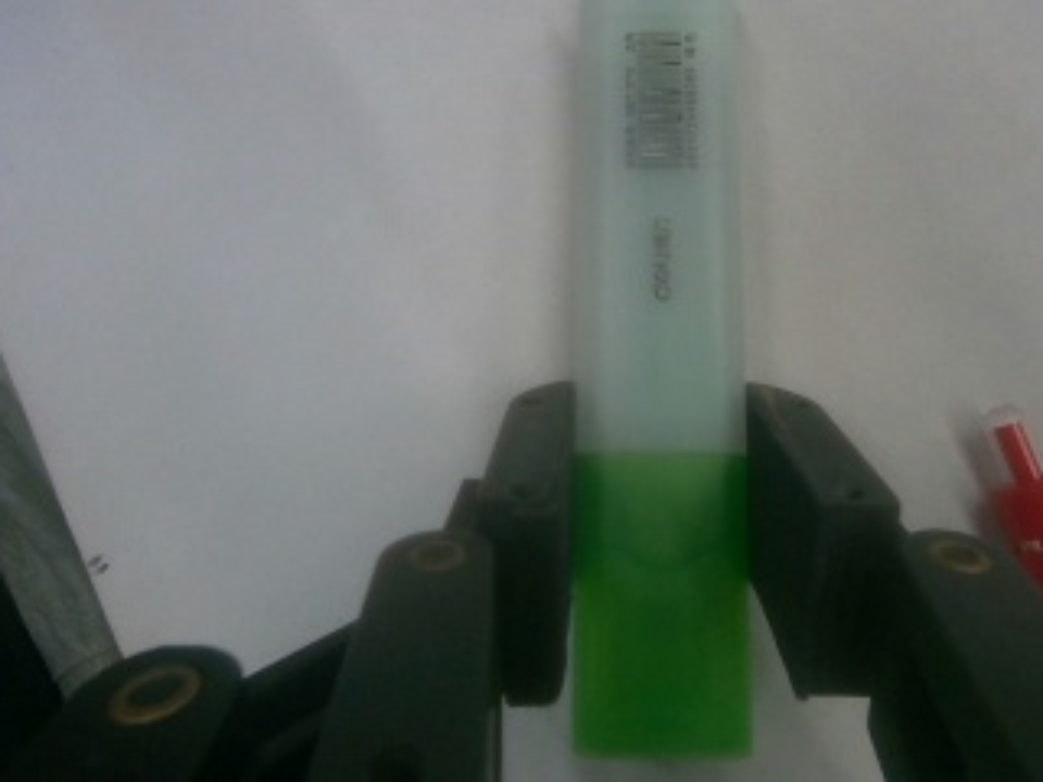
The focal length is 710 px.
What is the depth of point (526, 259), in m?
0.118
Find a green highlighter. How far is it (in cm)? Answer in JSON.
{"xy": [660, 643], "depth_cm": 7.8}
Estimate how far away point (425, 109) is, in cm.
12.2
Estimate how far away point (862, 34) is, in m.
0.125
